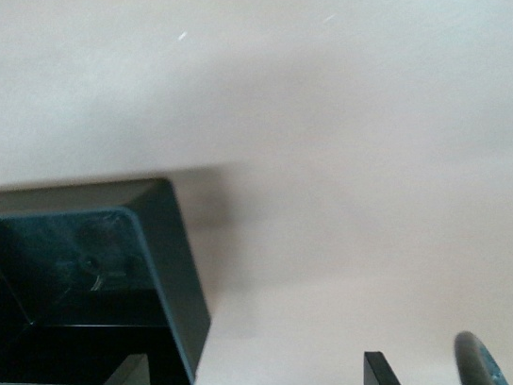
In the left-right direction, how far is the box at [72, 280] from the fingers?
(A) 10.5 in right (B) 10.5 in left
(B) 10.5 in left
Distance from the jaw tips to the box along the approach axis?
(A) 83.3 in (B) 12.7 in (C) 44.5 in (D) 23.8 in
(B) 12.7 in
